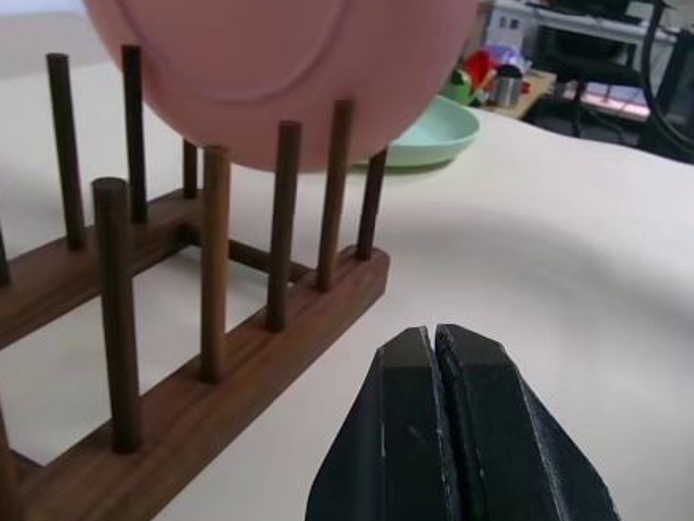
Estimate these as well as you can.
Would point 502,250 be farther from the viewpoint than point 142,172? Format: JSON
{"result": true}
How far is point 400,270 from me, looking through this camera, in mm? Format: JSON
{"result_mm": 327}
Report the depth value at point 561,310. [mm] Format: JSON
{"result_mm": 314}
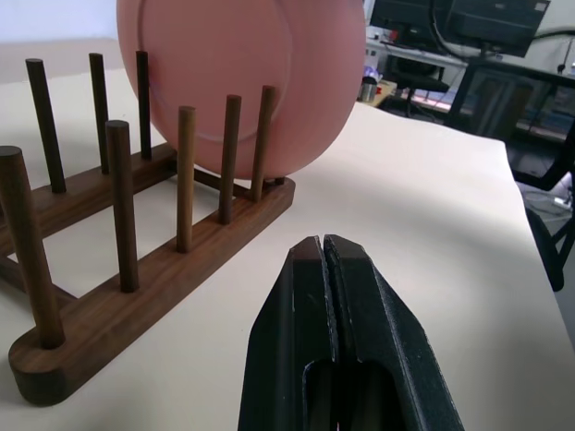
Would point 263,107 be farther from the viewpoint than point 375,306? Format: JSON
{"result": true}
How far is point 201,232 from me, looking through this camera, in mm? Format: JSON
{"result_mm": 216}
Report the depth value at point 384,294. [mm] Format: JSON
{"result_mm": 73}
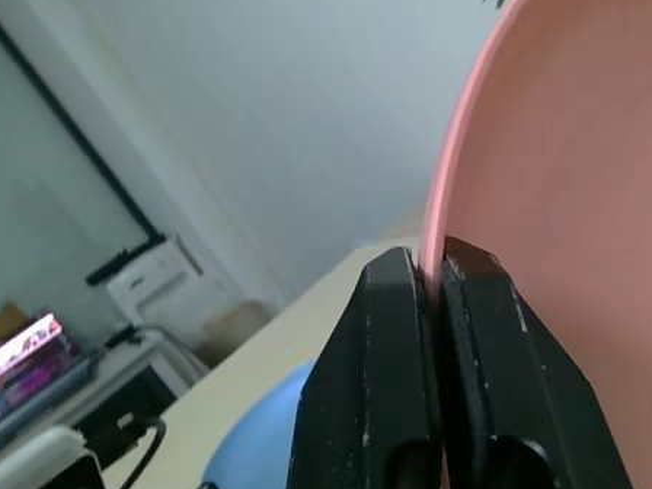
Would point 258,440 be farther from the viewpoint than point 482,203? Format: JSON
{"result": true}
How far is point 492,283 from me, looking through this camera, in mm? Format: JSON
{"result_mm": 75}
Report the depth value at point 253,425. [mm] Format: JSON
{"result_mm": 571}
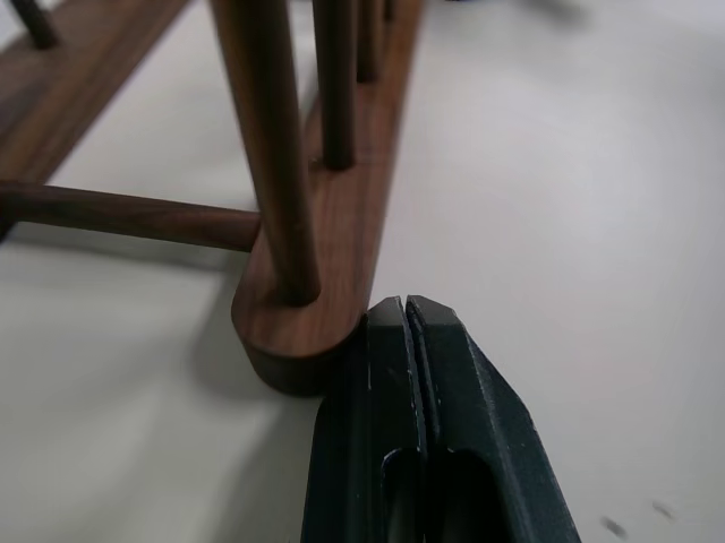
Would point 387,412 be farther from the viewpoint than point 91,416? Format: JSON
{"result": false}
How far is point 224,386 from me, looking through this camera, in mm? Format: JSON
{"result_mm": 90}
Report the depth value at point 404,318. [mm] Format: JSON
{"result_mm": 87}
